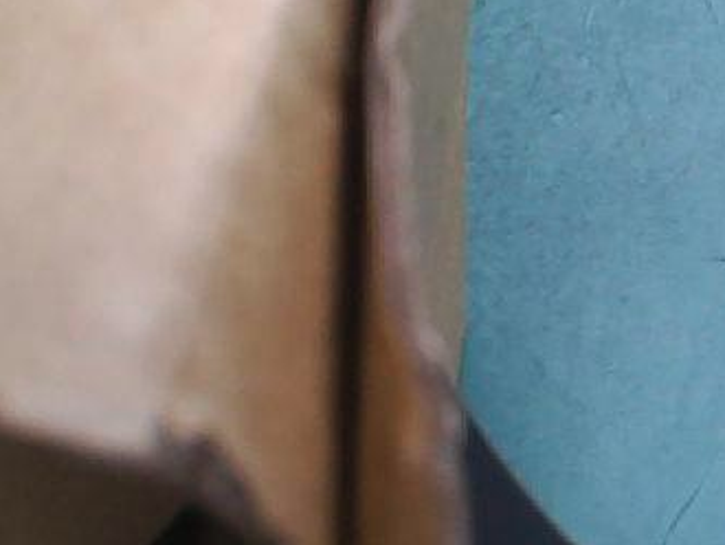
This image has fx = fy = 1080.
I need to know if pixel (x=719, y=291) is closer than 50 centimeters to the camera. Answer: yes
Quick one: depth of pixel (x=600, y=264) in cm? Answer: approximately 24.2 centimeters
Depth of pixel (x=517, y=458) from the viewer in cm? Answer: approximately 23.1 centimeters
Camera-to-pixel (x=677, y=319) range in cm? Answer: approximately 23.6 centimeters
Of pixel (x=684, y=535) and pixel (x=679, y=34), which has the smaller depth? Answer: pixel (x=684, y=535)
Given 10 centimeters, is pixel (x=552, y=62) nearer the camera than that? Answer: no
